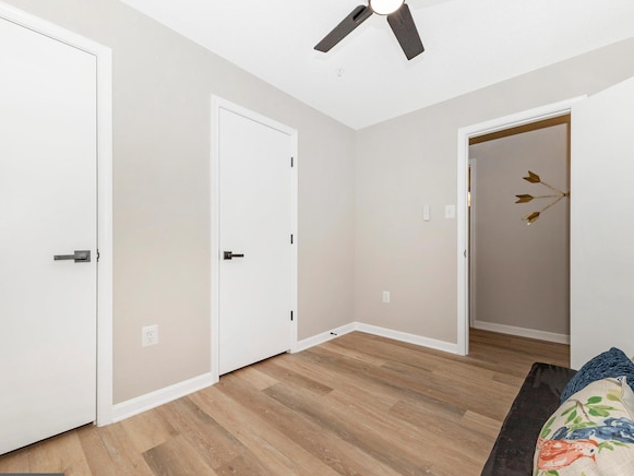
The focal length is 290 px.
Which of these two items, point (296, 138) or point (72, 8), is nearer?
point (72, 8)

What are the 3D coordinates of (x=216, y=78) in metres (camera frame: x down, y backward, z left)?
(-1.23, -2.31, 0.77)

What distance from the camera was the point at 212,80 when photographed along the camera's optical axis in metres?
2.28

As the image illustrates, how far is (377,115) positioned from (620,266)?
2.49 m

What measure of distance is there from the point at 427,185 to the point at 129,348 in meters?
2.86

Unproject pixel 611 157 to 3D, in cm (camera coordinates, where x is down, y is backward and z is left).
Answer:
(-52, -185, -193)

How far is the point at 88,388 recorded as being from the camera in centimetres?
173

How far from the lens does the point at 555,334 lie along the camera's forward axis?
3091mm

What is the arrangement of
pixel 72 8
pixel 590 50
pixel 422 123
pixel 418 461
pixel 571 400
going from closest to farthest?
pixel 571 400
pixel 418 461
pixel 72 8
pixel 590 50
pixel 422 123

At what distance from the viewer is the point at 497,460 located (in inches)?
30.5

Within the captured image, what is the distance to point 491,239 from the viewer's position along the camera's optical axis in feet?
11.8

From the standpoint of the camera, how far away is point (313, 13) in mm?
1891

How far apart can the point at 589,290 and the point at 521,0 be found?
1926 mm

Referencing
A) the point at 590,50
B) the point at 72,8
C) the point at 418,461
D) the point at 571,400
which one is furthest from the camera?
the point at 590,50

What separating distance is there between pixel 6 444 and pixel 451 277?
3197 mm

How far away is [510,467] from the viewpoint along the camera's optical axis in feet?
2.42

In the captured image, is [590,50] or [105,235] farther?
[590,50]

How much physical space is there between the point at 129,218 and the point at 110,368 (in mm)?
892

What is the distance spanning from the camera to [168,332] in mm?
2034

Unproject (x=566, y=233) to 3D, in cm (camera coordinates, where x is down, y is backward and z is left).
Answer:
(-5, -305, -268)

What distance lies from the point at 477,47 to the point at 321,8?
1191 millimetres

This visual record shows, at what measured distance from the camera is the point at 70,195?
168 cm

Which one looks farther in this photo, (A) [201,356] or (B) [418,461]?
(A) [201,356]
